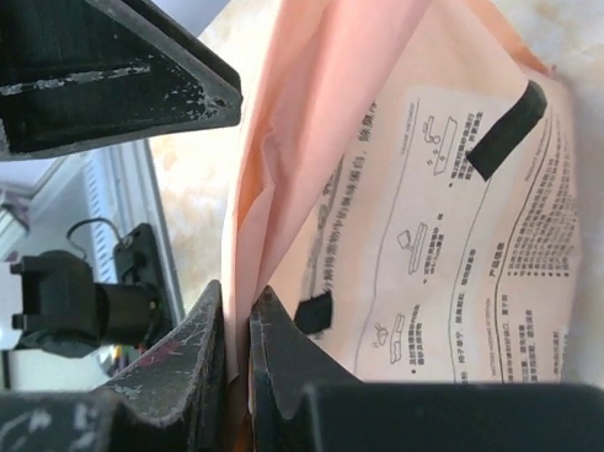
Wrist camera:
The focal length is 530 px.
Let me check the distance from point x=587, y=301 to point x=550, y=303. In m, please. Digits only. 0.039
closest to cam between point x=149, y=262 and point x=584, y=216? point x=584, y=216
Depth comparison between point x=337, y=36 and point x=550, y=303: which is farther? point x=550, y=303
Please tell me the depth of point x=386, y=259 as seen from the camera. In m, please. Digits only. 0.185
point x=470, y=48 vs point x=587, y=301, which is further away point x=587, y=301
I want to know how far point x=386, y=259 is from point x=584, y=216. In m, please. Digits only. 0.183
How far is point x=470, y=48 located from point x=149, y=262? In m, please. Digits only. 0.440
